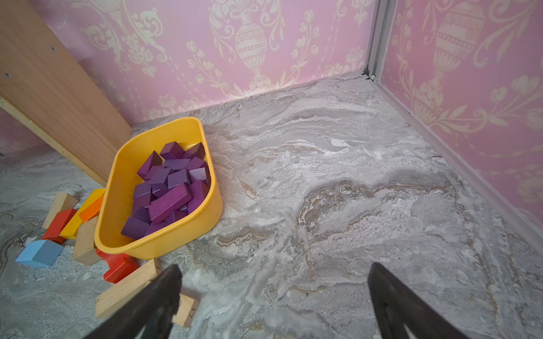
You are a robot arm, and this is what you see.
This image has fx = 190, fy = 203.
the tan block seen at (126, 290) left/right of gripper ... Left
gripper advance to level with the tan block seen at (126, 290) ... 87 millimetres
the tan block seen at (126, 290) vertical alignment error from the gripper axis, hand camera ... 152 millimetres down
